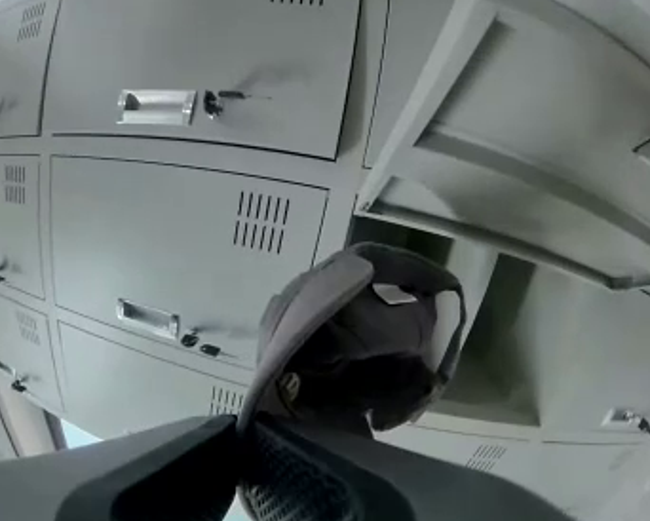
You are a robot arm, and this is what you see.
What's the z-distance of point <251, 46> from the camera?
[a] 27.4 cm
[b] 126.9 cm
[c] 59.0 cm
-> [a]
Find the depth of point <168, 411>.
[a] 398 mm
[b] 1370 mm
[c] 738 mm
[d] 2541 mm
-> [a]
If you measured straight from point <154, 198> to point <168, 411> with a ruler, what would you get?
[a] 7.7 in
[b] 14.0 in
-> [b]
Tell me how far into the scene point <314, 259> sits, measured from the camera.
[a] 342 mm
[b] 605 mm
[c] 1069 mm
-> [a]
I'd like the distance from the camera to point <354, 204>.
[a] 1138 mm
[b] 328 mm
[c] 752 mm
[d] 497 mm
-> [b]
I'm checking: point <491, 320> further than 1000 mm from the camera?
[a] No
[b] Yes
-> [a]
